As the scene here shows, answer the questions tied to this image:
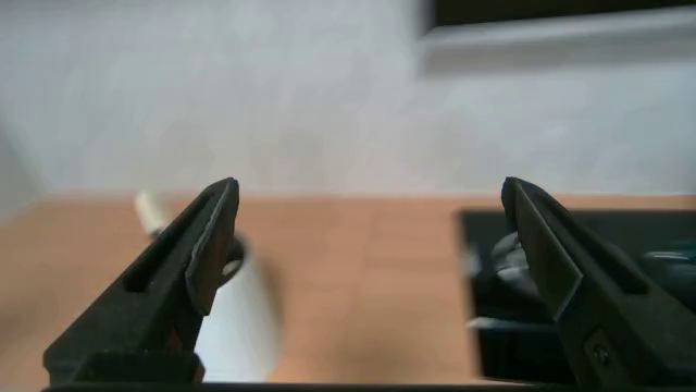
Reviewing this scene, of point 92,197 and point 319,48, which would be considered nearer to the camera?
point 319,48

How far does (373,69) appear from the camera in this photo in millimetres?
761

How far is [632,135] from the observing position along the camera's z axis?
747 millimetres

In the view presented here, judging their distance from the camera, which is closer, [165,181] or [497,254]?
[497,254]

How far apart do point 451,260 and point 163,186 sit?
0.81m

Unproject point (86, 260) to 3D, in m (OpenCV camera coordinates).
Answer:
(-0.645, 0.163, 0.871)

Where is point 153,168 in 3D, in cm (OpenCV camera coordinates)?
(-54.0, -7.5, 98.9)

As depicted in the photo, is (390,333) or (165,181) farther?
(165,181)

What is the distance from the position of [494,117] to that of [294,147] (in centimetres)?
47.1

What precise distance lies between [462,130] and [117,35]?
32.42 inches

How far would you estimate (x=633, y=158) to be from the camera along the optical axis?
77.1cm

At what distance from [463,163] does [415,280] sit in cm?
32.4

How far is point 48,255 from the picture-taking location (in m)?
0.92

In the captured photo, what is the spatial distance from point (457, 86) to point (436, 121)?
8.5cm

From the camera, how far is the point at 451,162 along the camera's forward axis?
84.0cm

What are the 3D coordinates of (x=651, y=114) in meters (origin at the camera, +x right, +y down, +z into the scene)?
(0.630, -0.165, 0.723)

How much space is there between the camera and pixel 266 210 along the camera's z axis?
955 millimetres

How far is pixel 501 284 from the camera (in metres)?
0.63

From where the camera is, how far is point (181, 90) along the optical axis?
2.814 ft

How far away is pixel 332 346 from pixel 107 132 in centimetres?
84.6

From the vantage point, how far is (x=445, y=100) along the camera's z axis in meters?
0.77
